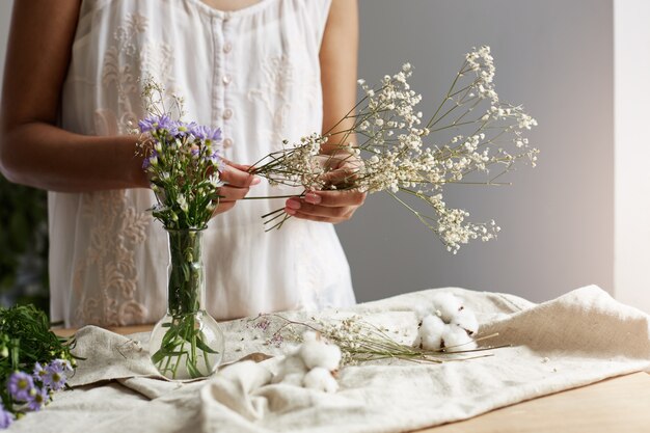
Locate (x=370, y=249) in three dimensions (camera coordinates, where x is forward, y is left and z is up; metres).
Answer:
(2.32, -0.14, -0.10)

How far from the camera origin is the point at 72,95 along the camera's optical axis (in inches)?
60.4

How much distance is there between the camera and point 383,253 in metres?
2.31

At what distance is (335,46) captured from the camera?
67.6 inches

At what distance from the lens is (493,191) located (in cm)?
214

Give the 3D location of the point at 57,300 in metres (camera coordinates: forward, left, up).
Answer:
(1.70, 0.59, -0.19)

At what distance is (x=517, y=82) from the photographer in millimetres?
2033

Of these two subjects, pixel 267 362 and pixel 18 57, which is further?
pixel 18 57

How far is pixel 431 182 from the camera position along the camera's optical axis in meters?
1.11

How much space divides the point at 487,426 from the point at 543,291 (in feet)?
4.06

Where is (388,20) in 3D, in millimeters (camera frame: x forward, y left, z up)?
(2264, -188, 579)

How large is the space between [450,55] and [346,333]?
49.1 inches

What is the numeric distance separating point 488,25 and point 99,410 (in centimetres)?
157

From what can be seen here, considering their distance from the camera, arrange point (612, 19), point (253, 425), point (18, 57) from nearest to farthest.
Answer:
1. point (253, 425)
2. point (18, 57)
3. point (612, 19)

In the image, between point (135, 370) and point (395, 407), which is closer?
point (395, 407)

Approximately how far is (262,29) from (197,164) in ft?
2.28

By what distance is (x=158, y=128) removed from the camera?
38.9 inches

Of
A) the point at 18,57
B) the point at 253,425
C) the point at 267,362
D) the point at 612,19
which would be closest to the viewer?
the point at 253,425

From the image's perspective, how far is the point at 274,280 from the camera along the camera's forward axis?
1629mm

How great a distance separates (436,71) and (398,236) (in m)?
0.50

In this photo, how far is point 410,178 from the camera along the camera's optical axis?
109 cm

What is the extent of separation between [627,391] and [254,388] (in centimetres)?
50

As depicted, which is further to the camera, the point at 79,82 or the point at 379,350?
the point at 79,82
